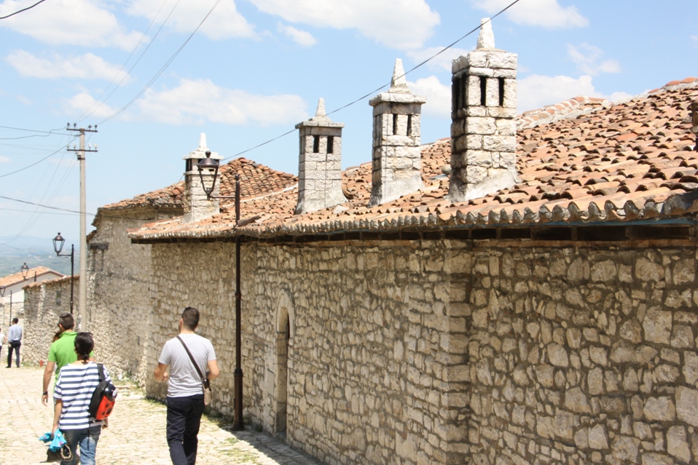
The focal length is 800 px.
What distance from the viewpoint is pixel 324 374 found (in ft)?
31.9

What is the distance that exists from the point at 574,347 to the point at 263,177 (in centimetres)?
1673

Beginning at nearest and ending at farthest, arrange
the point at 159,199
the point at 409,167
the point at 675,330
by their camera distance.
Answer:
the point at 675,330 → the point at 409,167 → the point at 159,199

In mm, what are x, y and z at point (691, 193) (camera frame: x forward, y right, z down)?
(3927, 1692, -191)

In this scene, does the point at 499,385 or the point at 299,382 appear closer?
the point at 499,385

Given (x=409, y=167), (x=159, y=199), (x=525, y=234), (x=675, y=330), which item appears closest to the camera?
(x=675, y=330)

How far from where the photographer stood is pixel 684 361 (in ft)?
14.5

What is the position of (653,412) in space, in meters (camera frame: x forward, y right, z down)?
(4.62, 1.77, 1.05)

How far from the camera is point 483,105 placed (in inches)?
319

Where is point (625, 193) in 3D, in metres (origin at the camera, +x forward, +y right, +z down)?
(4.75, 1.65, -0.24)

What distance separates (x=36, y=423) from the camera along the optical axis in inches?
562

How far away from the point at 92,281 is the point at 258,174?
8.59 m

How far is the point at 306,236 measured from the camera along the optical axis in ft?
33.2

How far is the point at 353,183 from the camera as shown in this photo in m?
14.1

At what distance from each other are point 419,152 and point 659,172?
5.59 metres

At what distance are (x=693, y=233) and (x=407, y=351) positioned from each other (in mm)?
3831

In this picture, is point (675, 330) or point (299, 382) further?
point (299, 382)

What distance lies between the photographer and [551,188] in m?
6.17

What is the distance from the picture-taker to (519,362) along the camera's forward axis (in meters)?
5.99

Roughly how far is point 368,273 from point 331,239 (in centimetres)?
98

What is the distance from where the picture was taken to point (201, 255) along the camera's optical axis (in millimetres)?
14983

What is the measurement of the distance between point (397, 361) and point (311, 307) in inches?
101

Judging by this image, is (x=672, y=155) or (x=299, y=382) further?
(x=299, y=382)
